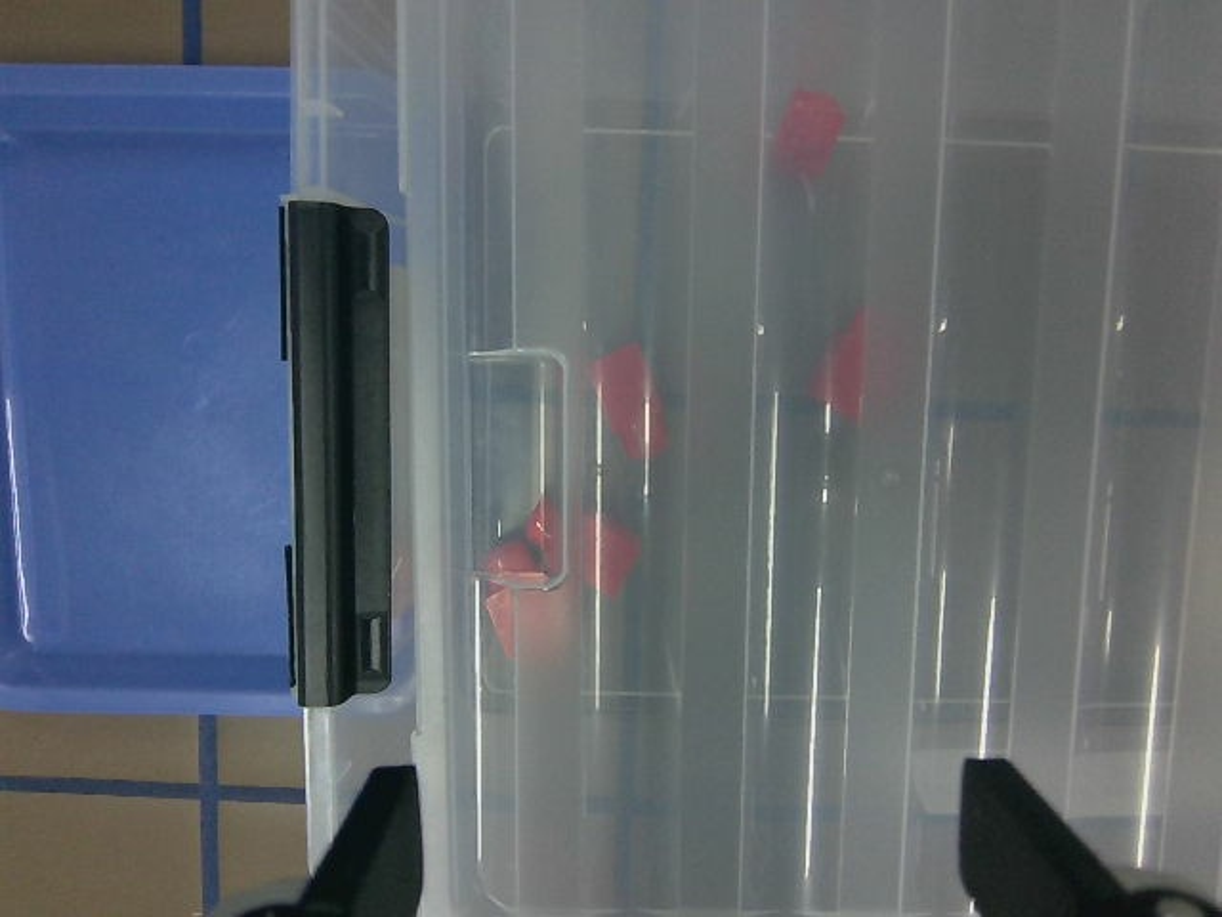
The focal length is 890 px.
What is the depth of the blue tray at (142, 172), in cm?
45.1
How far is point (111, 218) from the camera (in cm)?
46.0
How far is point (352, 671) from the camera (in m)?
0.310
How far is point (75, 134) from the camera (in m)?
0.454
